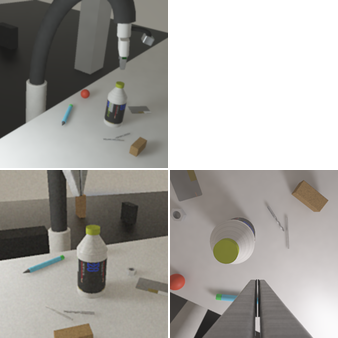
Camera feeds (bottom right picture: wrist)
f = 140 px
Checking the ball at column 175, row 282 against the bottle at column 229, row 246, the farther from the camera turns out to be the ball.
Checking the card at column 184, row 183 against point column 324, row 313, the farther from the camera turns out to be point column 324, row 313.
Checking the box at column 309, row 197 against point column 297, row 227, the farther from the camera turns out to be point column 297, row 227.
